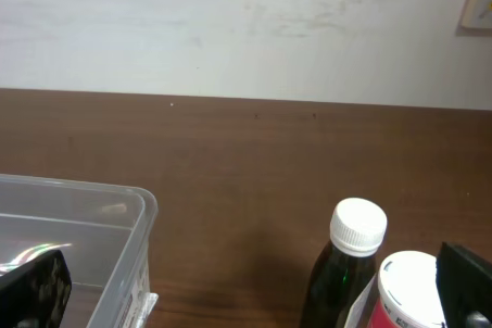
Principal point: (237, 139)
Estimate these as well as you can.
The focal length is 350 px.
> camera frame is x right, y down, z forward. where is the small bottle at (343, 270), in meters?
(0.062, 0.077, 0.205)
